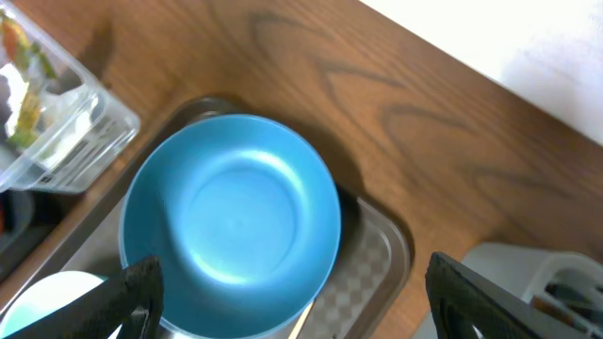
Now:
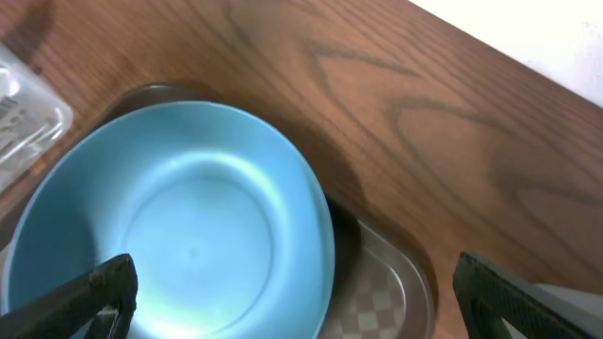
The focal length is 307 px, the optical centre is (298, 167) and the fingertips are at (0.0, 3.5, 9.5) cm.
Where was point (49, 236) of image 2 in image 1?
[141, 214]
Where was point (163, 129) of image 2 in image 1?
[215, 136]
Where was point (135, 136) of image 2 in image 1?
[195, 141]
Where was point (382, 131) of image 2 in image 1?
[377, 131]
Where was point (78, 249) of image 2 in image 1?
[158, 223]
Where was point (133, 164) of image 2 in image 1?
[193, 161]
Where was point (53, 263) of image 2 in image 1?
[144, 232]
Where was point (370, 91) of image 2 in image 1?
[367, 100]
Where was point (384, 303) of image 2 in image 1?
[376, 257]
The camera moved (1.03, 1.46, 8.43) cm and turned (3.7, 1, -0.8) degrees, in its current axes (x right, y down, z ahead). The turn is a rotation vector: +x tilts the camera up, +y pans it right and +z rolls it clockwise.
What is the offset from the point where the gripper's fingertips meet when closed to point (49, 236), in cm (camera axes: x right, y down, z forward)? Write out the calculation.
Match in image 1: (141, 214)
Lens distortion: small
Corrected for the turn = (141, 214) rotated by (-3.7, -1, 0.8) degrees = (131, 233)
Parallax in x = 131 - 49 = 82 px
Pixels from centre = 131 - 298 = -167 px
Depth = (focal length * move right - pixels from centre * move ahead) / parallax = (307 * 1.03 - (-167) * 8.43) / 82 = (316.21 - (-1407.81)) / 82 = 1724.02 / 82 = 21.0 cm
Right of the camera ≈ -17.3 cm
Down from the camera ≈ 4.8 cm
From the fingertips = (right, down, depth) - fingertips = (-17.3, 4.8, 21.0) - (0.0, 3.5, 9.5) = (-17.3, 1.3, 11.5) cm
Between the fingers? no
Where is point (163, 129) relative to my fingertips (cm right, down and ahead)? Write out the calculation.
Match in image 1: (215, 136)
Lens distortion: small
Corrected for the turn = (215, 136) rotated by (-3.7, -1, 0.8) degrees = (210, 155)
Parallax in x = 210 - 163 = 47 px
Pixels from centre = 210 - 298 = -88 px
Depth = (focal length * move right - pixels from centre * move ahead) / parallax = (307 * 1.03 - (-88) * 8.43) / 47 = (316.21 - (-741.84)) / 47 = 1058.05 / 47 = 22.5 cm
Right of the camera = (x - centre x) * depth / focal length = (163 - 298) * 22.5 / 307 = -9.9 cm
Down from the camera = (y - centre y) * depth / focal length = (129 - 167) * 22.5 / 307 = -2.8 cm
From the fingertips = (right, down, depth) - fingertips = (-9.9, -2.8, 22.5) - (0.0, 3.5, 9.5) = (-9.9, -6.3, 13.0) cm
Between the fingers? no
